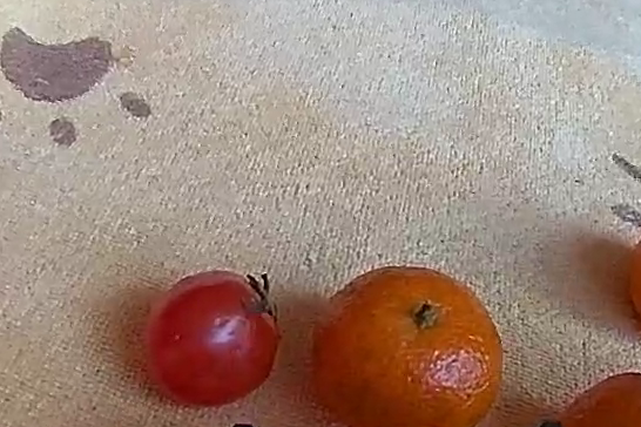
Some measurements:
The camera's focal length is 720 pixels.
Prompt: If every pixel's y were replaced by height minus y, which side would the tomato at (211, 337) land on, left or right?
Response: left

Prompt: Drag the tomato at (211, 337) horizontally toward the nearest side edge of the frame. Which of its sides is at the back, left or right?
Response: right

